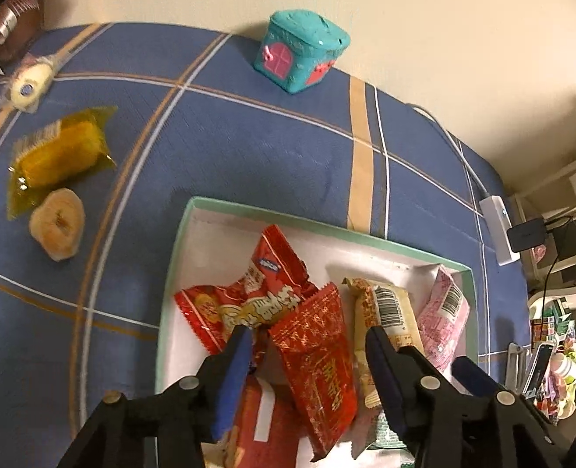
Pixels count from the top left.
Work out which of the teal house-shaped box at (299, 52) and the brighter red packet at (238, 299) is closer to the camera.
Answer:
The brighter red packet, by the look of it.
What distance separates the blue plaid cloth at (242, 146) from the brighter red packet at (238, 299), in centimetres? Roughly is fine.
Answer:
I'd say 14 centimetres.
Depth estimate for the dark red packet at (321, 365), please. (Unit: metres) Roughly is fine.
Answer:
0.14 metres from the camera.
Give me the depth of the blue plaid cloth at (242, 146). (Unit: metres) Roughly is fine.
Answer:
Roughly 0.24 metres from the viewpoint.
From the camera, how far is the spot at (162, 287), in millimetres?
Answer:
172 millimetres or so.
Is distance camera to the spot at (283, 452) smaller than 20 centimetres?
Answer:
Yes.
